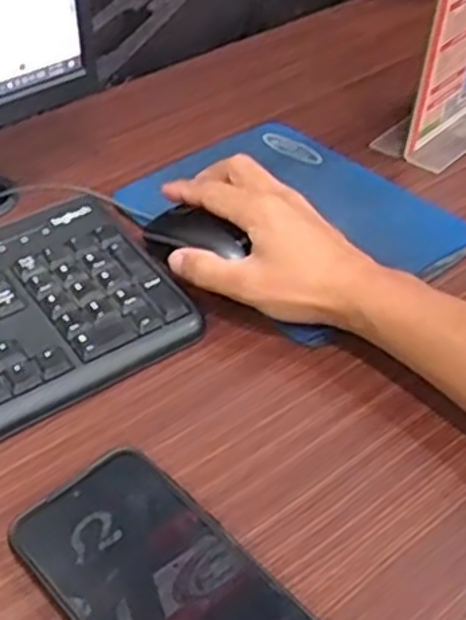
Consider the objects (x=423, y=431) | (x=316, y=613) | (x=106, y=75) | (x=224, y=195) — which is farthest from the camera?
(x=106, y=75)

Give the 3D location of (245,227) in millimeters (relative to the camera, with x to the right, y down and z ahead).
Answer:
(7, -50, 490)

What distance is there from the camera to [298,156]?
65.2cm

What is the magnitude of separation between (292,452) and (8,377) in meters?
0.161

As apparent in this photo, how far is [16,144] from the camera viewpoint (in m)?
0.665

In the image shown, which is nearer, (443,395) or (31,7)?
(443,395)

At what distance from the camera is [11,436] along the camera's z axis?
0.425m

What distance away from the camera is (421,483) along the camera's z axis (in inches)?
16.75

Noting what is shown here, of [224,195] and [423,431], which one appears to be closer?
[423,431]

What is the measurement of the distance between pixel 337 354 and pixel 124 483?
0.531 ft

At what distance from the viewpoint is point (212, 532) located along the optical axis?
0.382 metres

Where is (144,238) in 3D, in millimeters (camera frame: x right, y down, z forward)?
(-62, -50, 555)

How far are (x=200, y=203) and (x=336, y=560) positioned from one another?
0.776 feet

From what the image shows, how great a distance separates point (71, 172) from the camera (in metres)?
0.685

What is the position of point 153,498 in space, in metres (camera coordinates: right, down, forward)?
(-0.039, 0.092, 0.394)

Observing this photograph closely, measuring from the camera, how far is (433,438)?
44.9 centimetres

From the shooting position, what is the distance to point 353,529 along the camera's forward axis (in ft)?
1.323

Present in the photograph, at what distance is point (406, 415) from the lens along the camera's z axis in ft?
1.512

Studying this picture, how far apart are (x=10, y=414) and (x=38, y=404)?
0.052ft

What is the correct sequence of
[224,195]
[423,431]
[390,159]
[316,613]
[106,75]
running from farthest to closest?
[106,75] → [390,159] → [224,195] → [423,431] → [316,613]

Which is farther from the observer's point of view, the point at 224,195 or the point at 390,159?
the point at 390,159

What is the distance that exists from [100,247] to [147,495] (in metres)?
0.188

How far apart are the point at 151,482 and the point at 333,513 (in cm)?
9.3
